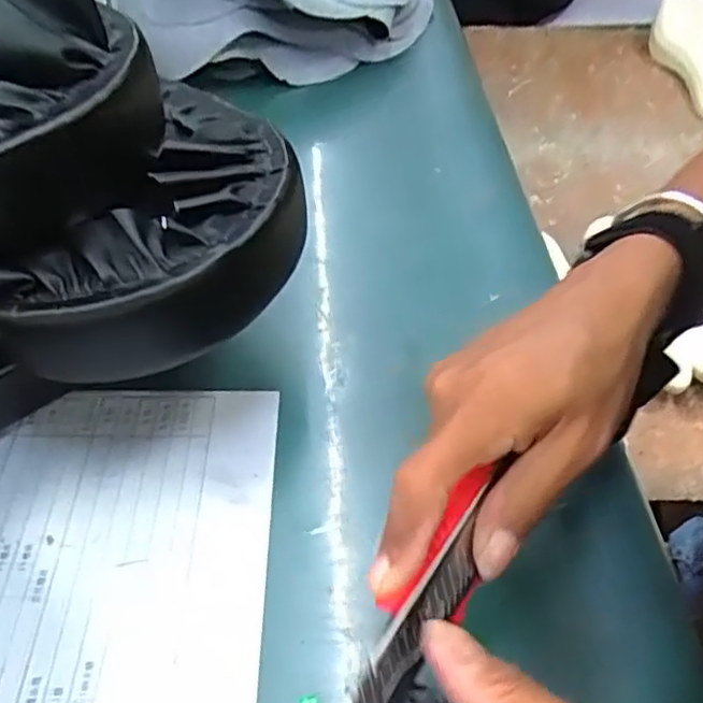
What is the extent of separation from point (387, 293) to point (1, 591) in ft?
0.939

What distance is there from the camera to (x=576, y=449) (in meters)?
0.245

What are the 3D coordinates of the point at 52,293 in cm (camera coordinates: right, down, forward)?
(-12.4, -2.3, 29.3)

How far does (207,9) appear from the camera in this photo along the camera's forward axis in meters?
0.635

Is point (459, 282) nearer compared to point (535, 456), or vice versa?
point (535, 456)

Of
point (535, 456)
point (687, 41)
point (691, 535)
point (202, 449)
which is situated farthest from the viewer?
point (687, 41)

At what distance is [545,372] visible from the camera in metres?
0.244

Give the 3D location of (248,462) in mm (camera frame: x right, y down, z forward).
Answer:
(-53, 58, 358)

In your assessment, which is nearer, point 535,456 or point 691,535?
point 535,456

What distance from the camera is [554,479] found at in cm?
24.5

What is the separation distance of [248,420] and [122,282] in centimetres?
11.3

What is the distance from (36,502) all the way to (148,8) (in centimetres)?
47.3

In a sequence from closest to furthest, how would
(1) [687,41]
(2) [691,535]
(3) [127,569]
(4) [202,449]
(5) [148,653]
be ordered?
(5) [148,653]
(3) [127,569]
(4) [202,449]
(2) [691,535]
(1) [687,41]

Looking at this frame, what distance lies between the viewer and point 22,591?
0.306 metres

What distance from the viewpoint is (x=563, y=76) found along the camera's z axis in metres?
1.104

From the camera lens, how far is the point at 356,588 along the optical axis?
12.10 inches

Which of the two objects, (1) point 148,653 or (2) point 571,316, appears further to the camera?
(1) point 148,653

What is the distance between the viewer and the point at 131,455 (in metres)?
0.361

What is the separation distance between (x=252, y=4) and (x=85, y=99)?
1.286 ft

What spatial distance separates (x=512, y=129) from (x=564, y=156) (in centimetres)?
8.6

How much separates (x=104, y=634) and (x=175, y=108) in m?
0.264

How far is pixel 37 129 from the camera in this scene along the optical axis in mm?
280

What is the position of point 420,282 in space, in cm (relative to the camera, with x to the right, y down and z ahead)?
(4.8, -4.7, 49.3)
